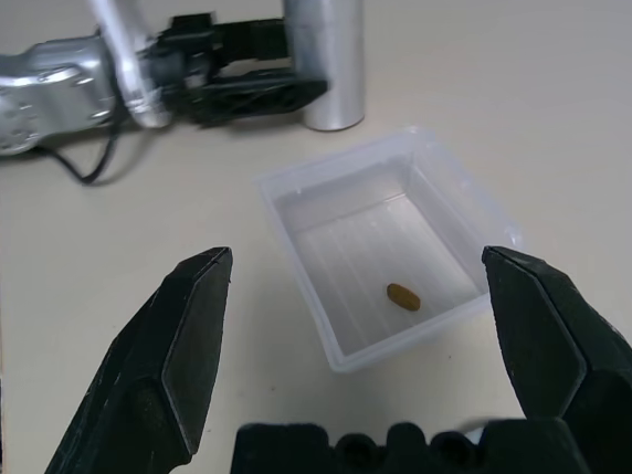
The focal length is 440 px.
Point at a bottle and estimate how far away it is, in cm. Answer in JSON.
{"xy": [323, 4], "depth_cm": 26.2}
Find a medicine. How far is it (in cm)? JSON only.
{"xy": [401, 295], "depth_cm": 22.0}
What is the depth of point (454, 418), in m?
0.187
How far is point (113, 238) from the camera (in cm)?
27.2
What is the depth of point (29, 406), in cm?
20.3
